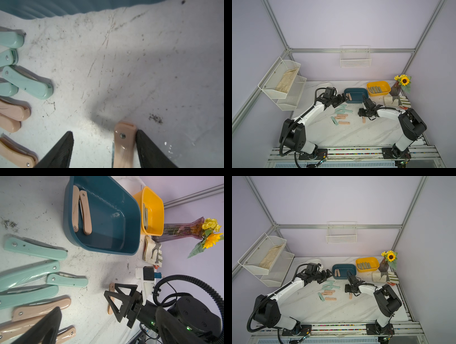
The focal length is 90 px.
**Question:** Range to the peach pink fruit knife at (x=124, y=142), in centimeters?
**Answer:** around 9.4 cm

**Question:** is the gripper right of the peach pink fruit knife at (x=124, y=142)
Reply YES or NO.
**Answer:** NO

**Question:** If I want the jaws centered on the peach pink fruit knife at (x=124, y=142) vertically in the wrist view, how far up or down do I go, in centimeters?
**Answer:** down: 0.4 cm

